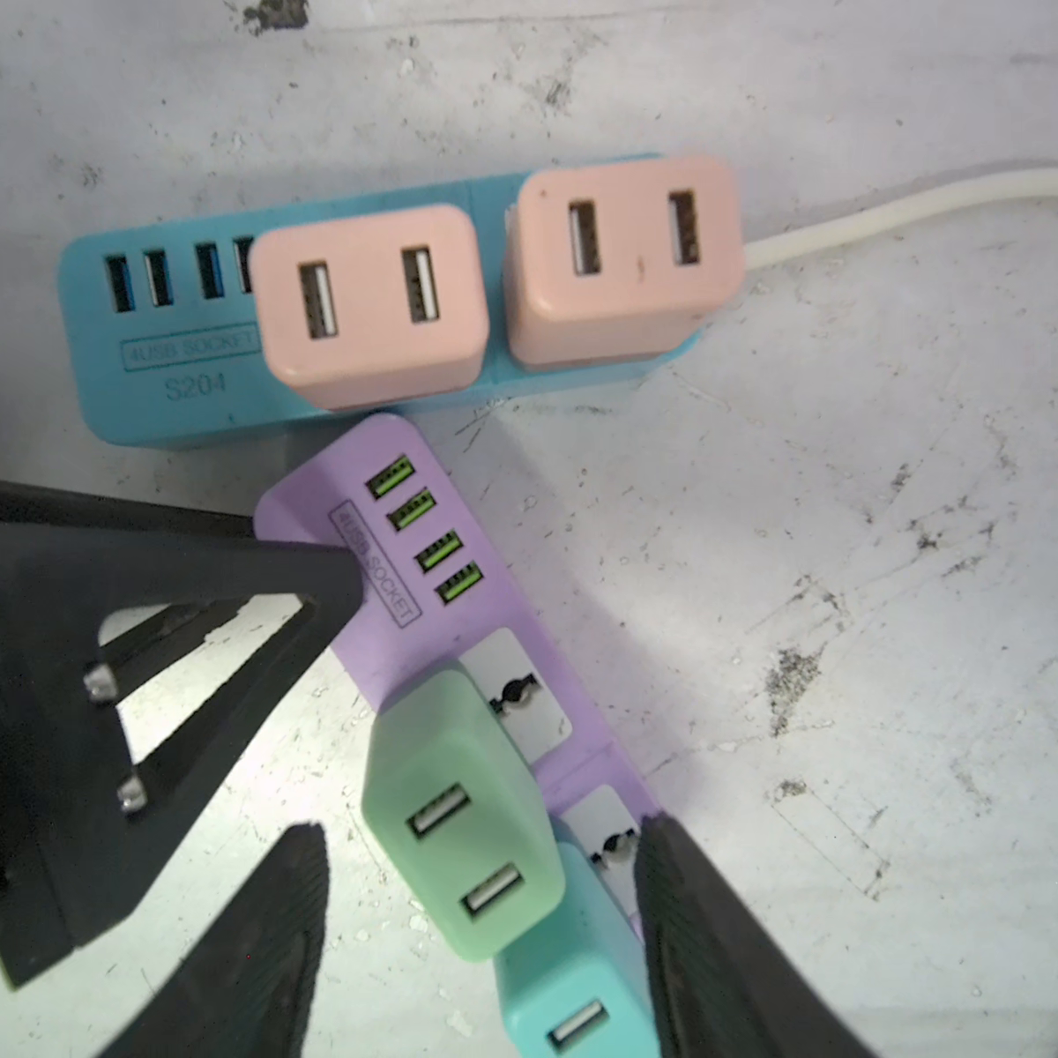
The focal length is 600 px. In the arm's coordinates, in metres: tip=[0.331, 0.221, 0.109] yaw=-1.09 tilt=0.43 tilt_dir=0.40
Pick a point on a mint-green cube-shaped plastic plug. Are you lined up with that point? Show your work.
Mint-green cube-shaped plastic plug: pixel (454, 809)
Spot straight below the gripper: (466, 797)
Gap right in the image ≈ -0.002 m
Gap up in the image ≈ -0.002 m
Image right, in the arm's axes = (cos(yaw), sin(yaw)) = (cos(-1.09), sin(-1.09)) = (0.462, -0.887)
Image up, in the arm's axes = (-sin(yaw), cos(yaw)) = (0.887, 0.462)
Move = gap right * image right + gap up * image up = -0.002 * (0.462, -0.887) + (-0.002) * (0.887, 0.462) = (-0.003, 0.001) m
Target = tip + move = (0.331, 0.221) + (-0.003, 0.001) = (0.328, 0.222) m
Distance to move = sqrt((-0.003)^2 + 0.001^2) = 0.003 m
Lined up (within 0.02 m)? 0.003 < 0.02, so yes
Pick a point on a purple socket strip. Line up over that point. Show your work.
Purple socket strip: pixel (407, 633)
Spot straight below the gripper: (466, 797)
Gap right in the image ≈ -0.014 m
Gap up in the image ≈ 0.019 m
Image right, in the arm's axes = (cos(yaw), sin(yaw)) = (cos(-1.09), sin(-1.09)) = (0.462, -0.887)
Image up, in the arm's axes = (-sin(yaw), cos(yaw)) = (0.887, 0.462)
Move = gap right * image right + gap up * image up = -0.014 * (0.462, -0.887) + 0.019 * (0.887, 0.462) = (0.010, 0.021) m
Target = tip + move = (0.331, 0.221) + (0.010, 0.021) = (0.341, 0.242) m
Distance to move = sqrt(0.010^2 + 0.021^2) = 0.023 m
Lined up to begin with (within 0.02 m)? 0.023 >= 0.02, so no
